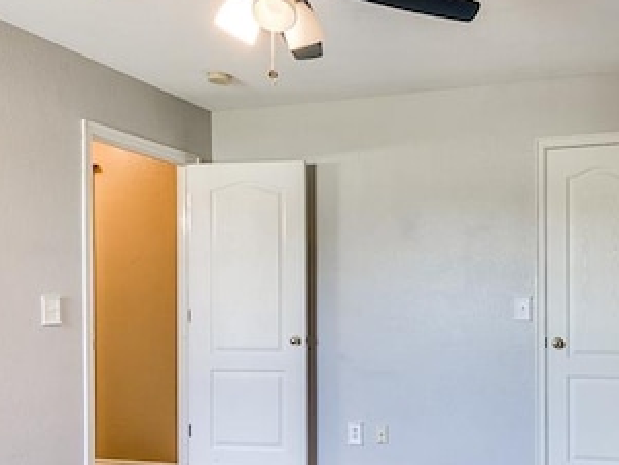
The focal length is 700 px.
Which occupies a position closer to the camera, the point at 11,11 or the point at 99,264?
the point at 11,11

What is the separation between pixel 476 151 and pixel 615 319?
1.24 metres

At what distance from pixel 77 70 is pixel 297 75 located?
112 cm

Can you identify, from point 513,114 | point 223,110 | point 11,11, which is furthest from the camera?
point 223,110

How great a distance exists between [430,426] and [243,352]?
1227 mm

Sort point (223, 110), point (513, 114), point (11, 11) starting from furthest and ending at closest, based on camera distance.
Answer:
point (223, 110) → point (513, 114) → point (11, 11)

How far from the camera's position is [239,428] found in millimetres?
4256

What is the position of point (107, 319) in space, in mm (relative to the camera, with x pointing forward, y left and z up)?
(5068, 1407, -634)

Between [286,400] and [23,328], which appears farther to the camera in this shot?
[286,400]

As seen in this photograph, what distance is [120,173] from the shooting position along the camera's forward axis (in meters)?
5.13

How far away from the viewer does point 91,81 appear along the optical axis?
3.88 metres

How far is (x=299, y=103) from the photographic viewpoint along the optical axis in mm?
4588

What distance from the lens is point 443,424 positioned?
13.0 ft

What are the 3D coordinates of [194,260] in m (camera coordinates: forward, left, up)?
(4.49, 0.71, -0.19)

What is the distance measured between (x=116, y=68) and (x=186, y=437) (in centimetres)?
218

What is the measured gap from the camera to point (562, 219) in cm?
383

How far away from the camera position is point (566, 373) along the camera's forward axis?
372 cm

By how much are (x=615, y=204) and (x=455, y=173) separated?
3.00ft

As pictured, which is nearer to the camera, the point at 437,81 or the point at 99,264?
the point at 437,81

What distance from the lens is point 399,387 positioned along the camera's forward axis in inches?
162

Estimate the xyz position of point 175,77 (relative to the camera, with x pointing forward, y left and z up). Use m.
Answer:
(4.13, 0.72, 0.83)

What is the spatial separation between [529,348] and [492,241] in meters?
0.65

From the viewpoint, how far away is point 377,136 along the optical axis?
14.3 ft
